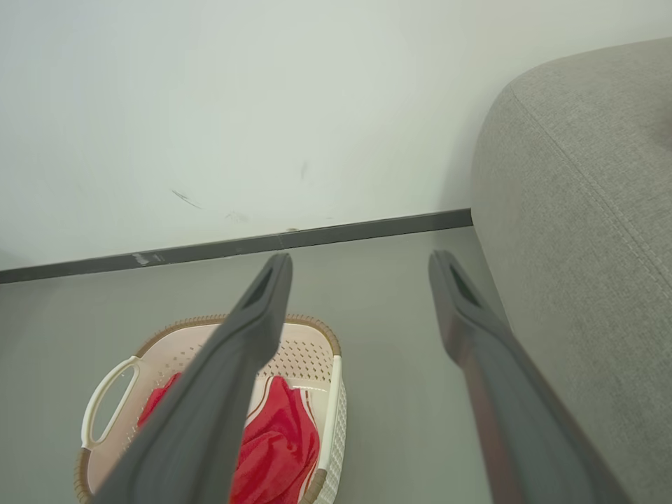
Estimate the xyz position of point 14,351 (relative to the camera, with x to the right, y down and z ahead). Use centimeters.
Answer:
(-68.4, 21.2, 72.3)

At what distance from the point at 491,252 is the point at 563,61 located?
226 mm

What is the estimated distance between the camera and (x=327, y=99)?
517 millimetres

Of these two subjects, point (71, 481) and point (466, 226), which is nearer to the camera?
point (71, 481)

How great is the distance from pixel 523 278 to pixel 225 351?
326 mm

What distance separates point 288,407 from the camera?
1.591ft

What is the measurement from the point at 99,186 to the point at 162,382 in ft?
1.394

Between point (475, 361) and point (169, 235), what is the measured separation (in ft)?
2.601

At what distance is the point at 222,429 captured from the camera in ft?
0.208

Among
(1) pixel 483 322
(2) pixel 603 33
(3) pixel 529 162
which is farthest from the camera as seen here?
(2) pixel 603 33

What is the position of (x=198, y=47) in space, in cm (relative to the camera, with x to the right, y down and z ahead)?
(-19.0, -28.3, 47.6)

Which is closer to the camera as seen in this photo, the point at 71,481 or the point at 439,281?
the point at 439,281

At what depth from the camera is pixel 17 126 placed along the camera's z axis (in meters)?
0.584

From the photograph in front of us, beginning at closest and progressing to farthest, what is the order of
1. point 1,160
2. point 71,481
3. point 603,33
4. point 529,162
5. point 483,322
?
point 483,322 → point 529,162 → point 603,33 → point 71,481 → point 1,160

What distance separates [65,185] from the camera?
67.2cm

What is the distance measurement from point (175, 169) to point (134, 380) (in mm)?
368

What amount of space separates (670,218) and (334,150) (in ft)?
1.500

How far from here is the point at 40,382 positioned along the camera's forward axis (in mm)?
649

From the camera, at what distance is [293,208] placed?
2.227 feet

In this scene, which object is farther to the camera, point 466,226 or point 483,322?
point 466,226

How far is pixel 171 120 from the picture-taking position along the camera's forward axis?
56.1cm

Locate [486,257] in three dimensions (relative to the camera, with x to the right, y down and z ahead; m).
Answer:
(0.206, 0.008, 0.469)

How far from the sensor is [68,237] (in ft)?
2.570
